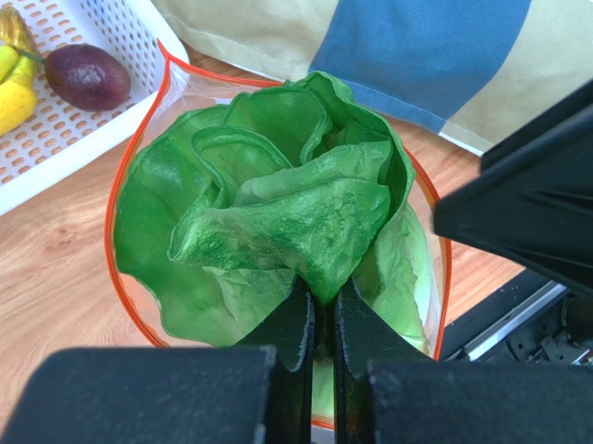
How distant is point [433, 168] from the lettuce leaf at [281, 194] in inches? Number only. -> 15.1
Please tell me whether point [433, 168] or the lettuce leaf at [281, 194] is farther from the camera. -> point [433, 168]
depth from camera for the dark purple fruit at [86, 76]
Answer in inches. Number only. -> 14.1
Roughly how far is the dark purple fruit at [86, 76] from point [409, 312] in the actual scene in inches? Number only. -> 13.9
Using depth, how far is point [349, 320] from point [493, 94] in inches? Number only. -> 14.6
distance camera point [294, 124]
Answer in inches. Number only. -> 5.9
